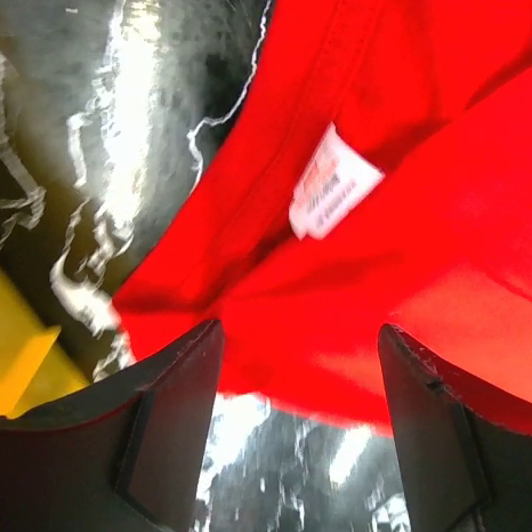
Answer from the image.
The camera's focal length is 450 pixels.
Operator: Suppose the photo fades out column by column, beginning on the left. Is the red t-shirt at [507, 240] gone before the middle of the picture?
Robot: no
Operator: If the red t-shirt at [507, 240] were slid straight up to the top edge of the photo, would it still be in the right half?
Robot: yes
